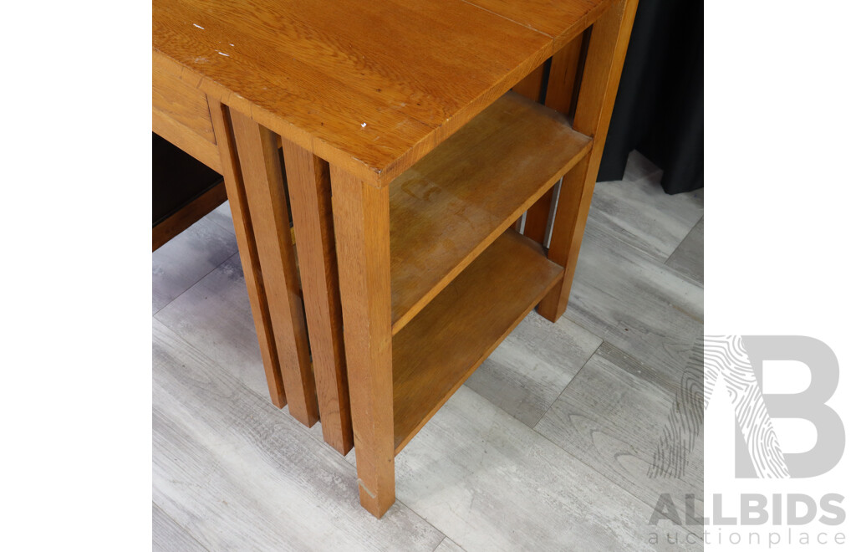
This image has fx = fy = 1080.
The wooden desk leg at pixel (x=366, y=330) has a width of 0.08 m.
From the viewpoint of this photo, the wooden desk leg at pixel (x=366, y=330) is 1.85 m away.
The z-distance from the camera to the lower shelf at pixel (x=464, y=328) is 2.35 m.
